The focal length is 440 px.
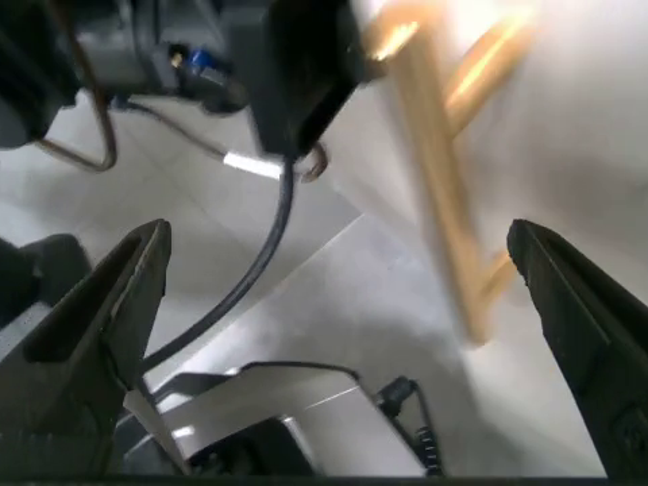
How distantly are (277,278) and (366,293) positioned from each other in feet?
0.627

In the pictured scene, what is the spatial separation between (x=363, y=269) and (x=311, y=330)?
154mm

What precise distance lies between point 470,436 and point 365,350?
0.701 ft

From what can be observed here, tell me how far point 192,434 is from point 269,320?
0.288 metres

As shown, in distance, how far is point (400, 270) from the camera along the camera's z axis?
815 mm

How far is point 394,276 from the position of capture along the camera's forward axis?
2.675 ft

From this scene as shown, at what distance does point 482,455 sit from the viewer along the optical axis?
64.9 centimetres

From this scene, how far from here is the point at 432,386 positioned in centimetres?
70.9

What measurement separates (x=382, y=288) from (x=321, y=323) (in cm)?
13.4

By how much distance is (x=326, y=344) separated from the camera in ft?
2.687

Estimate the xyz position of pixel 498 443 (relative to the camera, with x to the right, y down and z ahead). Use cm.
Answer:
(25.4, 29.2, 64.7)

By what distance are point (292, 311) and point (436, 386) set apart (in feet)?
1.028

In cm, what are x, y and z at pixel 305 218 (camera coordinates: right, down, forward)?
(-3.6, -4.8, 85.0)

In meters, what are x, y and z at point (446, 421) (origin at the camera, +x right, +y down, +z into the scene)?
(0.187, 0.275, 0.681)

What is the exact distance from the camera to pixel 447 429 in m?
0.678

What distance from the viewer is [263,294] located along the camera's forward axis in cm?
91.2

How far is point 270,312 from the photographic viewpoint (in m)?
0.903

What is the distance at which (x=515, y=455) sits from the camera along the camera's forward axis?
63.4 centimetres
